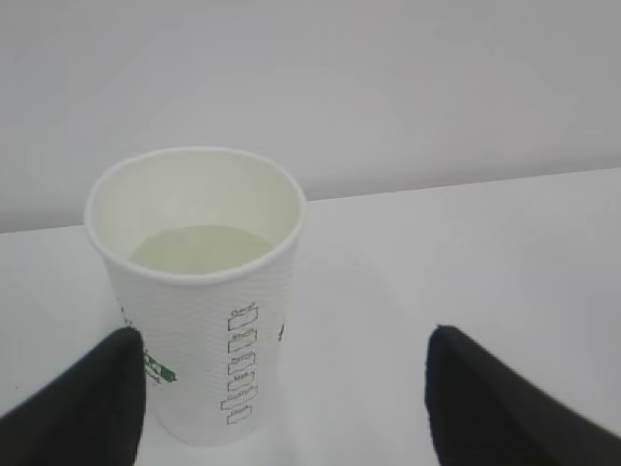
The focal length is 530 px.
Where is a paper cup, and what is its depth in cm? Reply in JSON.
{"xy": [197, 293], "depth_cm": 16.8}
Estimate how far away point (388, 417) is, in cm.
25.7
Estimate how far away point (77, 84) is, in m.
0.349
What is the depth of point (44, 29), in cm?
32.4
